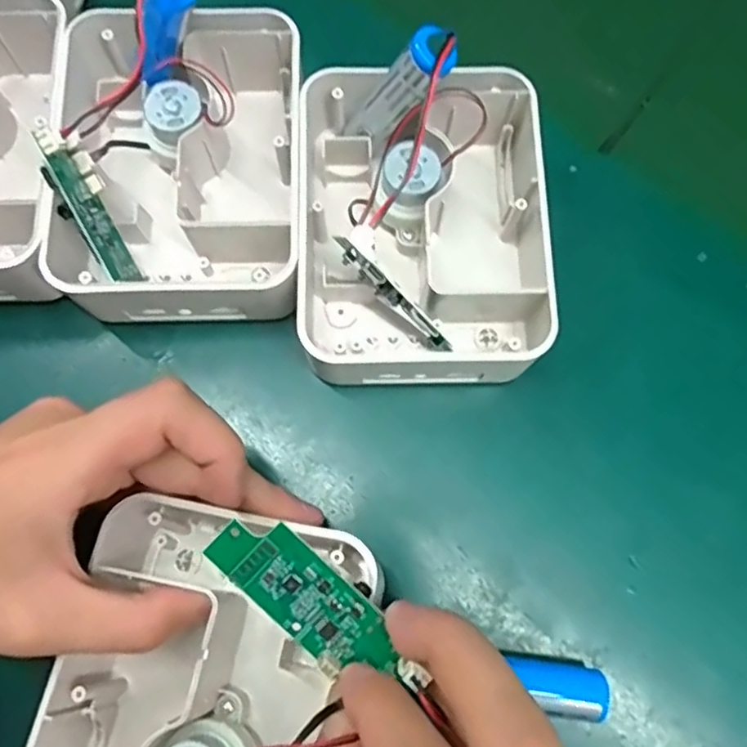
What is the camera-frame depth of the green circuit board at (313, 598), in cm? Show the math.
Opposite edges: (228, 523), (394, 675)
Physical size across the view ≈ 6.4 cm
Size in the image = sqrt((394 - 228)^2 + (675 - 523)^2) = 225 px
Focal length ≈ 650 px
Distance from the camera = focal length * physical size / size in the image = 650 * 6.4 / 225 = 18.5 cm
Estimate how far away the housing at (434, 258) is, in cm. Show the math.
Opposite edges: (457, 66), (459, 384)
Physical size across the view ≈ 13.5 cm
Size in the image = sqrt((459 - 457)^2 + (384 - 66)^2) = 318 px
Distance from the camera = focal length * physical size / size in the image = 650 * 13.5 / 318 = 27.6 cm
